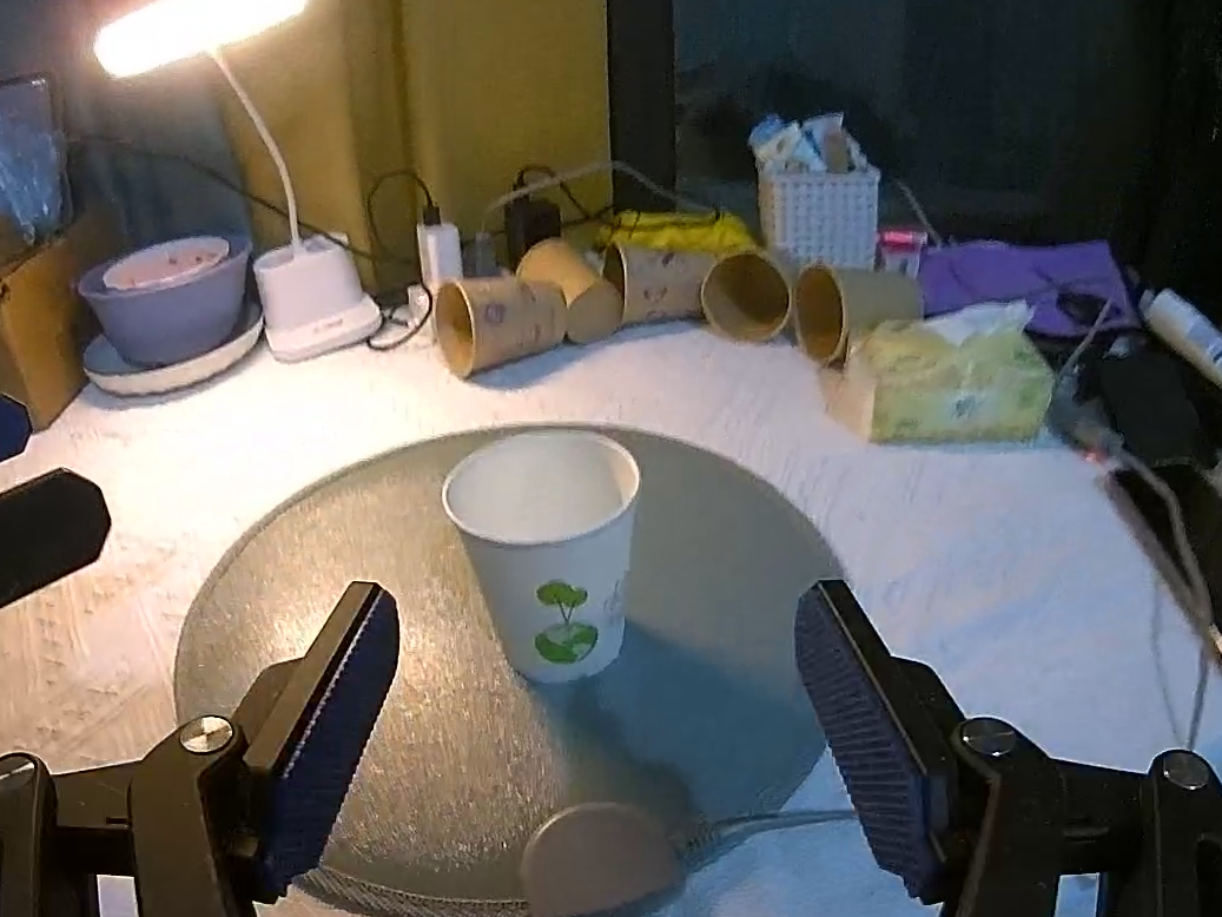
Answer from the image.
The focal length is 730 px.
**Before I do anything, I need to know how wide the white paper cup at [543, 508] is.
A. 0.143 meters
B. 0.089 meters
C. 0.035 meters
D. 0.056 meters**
D. 0.056 meters

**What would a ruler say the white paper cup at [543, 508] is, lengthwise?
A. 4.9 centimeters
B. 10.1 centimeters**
B. 10.1 centimeters

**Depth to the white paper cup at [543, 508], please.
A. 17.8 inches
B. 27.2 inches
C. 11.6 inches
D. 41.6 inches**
C. 11.6 inches

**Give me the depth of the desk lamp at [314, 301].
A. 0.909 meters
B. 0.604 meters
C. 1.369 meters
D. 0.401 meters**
B. 0.604 meters

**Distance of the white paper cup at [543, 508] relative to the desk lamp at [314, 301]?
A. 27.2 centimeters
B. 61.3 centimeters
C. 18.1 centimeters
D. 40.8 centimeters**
D. 40.8 centimeters

